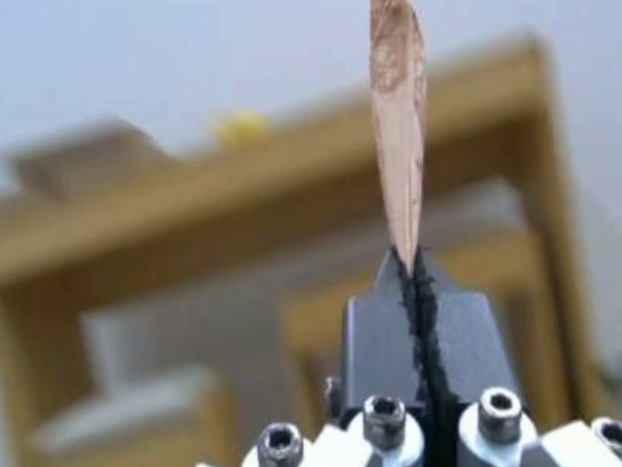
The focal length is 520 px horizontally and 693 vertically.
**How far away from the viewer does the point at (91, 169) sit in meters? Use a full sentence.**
From the viewpoint of this photo, the point at (91, 169) is 1.29 meters away.

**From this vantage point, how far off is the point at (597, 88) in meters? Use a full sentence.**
The point at (597, 88) lies at roughly 1.53 meters from the camera.

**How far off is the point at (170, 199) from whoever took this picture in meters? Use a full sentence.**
The point at (170, 199) lies at roughly 1.21 meters from the camera.

